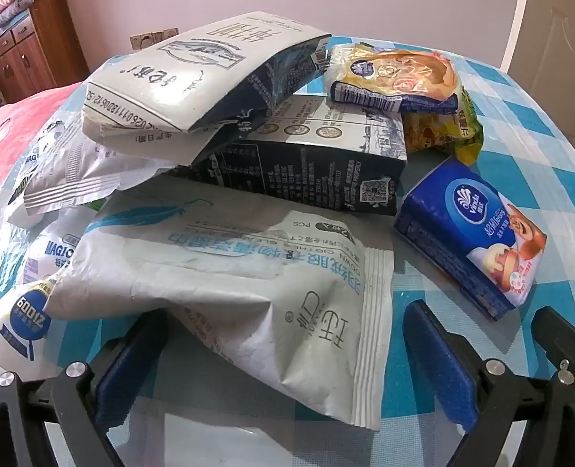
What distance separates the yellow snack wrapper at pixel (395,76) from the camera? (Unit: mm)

around 134mm

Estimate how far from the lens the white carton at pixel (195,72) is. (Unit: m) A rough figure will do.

around 0.09m

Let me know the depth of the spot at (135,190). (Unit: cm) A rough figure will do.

around 11cm

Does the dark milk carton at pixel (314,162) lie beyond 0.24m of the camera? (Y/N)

N

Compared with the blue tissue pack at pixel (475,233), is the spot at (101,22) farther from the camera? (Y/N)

Y

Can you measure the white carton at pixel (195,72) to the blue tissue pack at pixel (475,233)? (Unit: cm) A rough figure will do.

around 13cm

